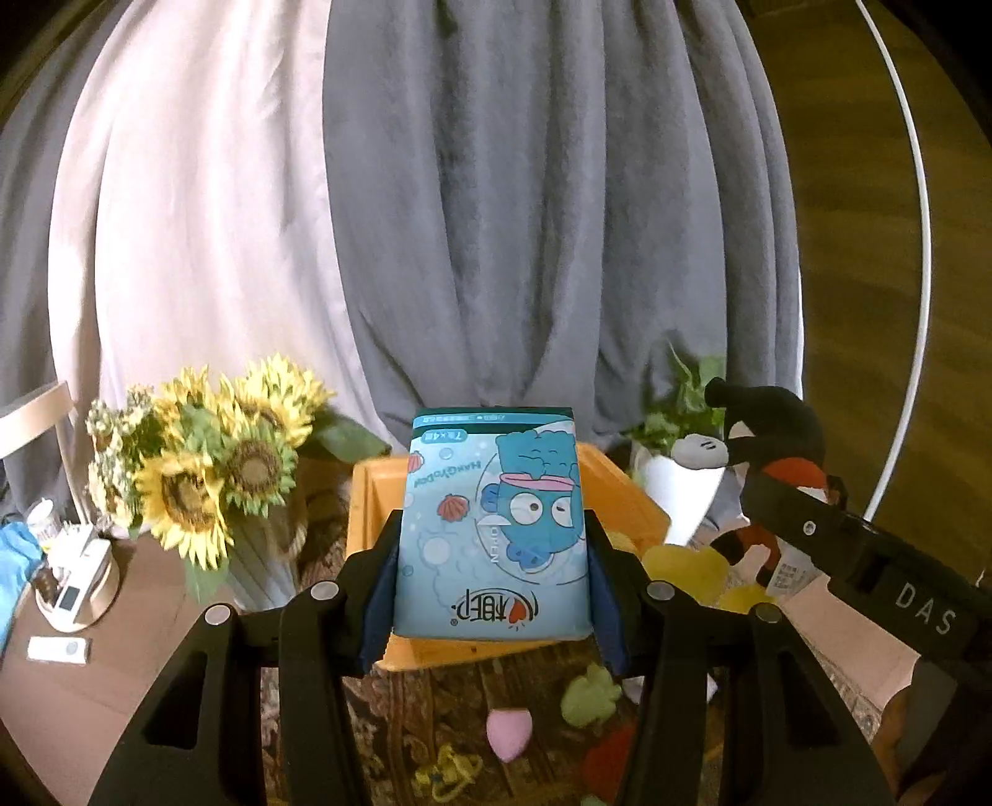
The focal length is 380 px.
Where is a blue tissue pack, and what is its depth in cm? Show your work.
Location: (492, 527)
Edges: (402, 525), (584, 525)
Size in pixels = 584 - 402 = 182 px
Physical size ≈ 5.0 cm
Depth = focal length · physical size / size in pixels = 380 · 5.0 / 182 = 10.4 cm
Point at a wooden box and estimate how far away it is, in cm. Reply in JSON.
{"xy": [619, 489], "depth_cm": 40.1}
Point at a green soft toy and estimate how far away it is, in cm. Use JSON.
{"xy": [588, 692], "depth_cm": 25.4}
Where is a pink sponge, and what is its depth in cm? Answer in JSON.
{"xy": [508, 734], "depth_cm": 23.2}
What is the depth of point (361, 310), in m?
0.48
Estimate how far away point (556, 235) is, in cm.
42.4
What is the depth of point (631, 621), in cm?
6.9
